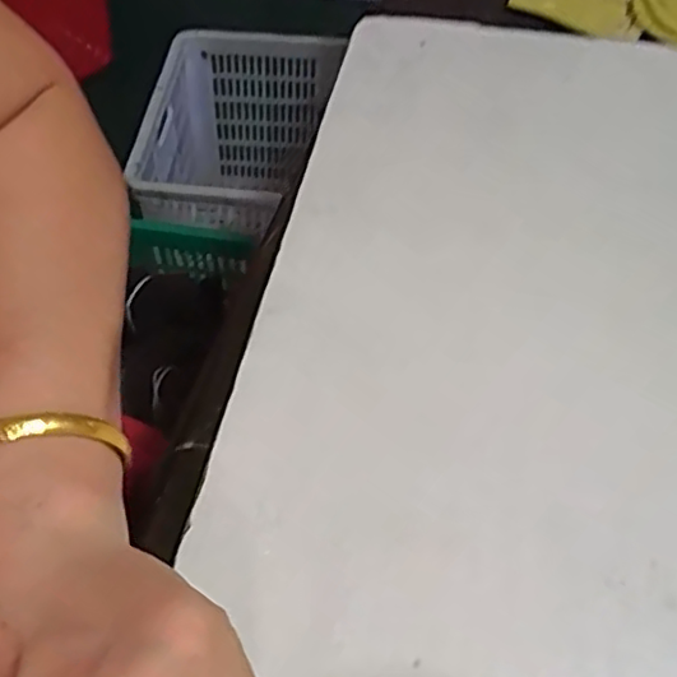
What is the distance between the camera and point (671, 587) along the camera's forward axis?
25.5 cm

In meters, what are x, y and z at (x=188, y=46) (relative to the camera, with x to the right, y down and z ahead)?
(-0.274, -0.514, 1.398)

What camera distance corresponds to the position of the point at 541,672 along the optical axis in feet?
0.76

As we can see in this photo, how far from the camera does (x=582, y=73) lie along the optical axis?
1.578ft

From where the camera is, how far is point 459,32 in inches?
19.04

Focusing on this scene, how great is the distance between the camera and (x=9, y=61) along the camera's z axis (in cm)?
28.3

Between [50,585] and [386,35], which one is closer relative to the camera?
[50,585]

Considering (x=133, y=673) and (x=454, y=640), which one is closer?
(x=133, y=673)

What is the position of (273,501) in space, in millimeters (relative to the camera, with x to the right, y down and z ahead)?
(-24, 60, 268)

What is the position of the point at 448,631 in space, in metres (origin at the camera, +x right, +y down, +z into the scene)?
(0.036, 0.097, 0.240)

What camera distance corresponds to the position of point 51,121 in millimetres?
293

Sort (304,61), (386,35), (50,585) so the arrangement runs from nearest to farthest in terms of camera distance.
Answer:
(50,585)
(386,35)
(304,61)

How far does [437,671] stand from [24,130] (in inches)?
9.47

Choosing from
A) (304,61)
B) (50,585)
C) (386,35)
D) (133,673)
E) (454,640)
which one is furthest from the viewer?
(304,61)

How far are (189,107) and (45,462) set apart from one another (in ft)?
4.50

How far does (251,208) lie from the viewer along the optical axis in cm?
115.2

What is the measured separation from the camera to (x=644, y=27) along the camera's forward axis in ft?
1.64

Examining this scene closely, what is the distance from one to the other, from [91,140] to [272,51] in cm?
117.4

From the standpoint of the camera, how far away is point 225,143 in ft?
4.97

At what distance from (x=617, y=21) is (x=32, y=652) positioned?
50.0 cm

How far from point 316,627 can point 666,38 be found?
1.382 ft

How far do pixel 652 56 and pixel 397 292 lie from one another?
24.6 cm

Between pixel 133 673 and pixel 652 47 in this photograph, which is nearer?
pixel 133 673
